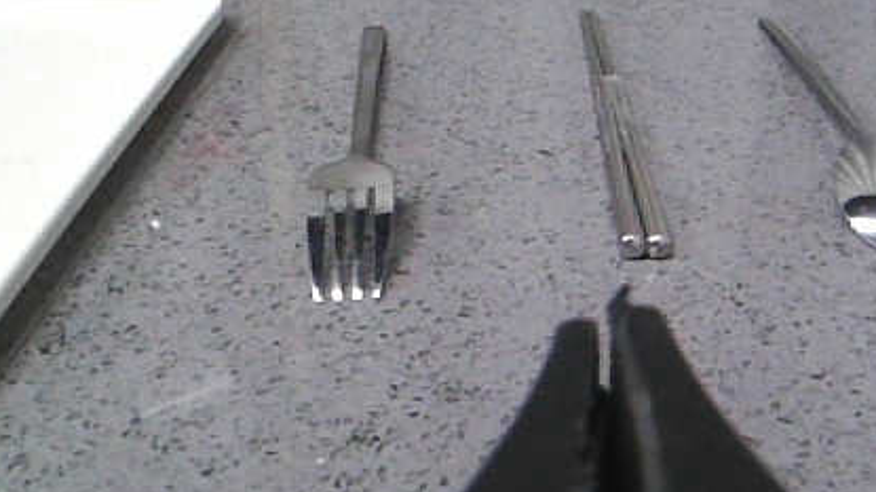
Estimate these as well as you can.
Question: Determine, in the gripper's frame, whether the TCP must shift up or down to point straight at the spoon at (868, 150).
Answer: Down.

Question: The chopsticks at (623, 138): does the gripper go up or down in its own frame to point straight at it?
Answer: Down.

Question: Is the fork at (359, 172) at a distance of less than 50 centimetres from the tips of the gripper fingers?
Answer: Yep.

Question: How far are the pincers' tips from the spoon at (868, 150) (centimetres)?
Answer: ~23.8 centimetres.

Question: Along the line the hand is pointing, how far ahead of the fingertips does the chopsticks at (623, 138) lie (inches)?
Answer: ~8.9 inches.

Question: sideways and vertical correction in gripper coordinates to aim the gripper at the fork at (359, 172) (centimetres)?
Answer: 7.3 centimetres to the left; 5.4 centimetres down.

